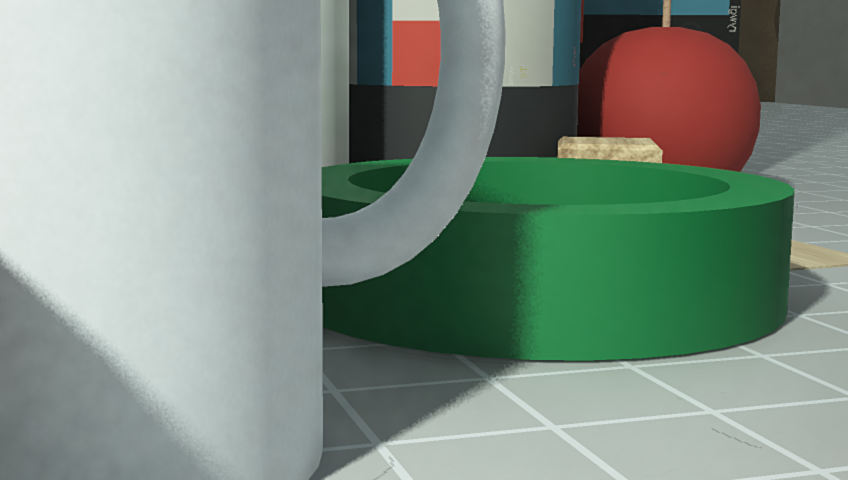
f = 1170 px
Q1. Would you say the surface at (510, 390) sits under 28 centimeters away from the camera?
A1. yes

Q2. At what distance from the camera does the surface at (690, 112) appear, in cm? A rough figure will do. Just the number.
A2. 35

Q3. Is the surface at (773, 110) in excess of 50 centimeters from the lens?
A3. yes

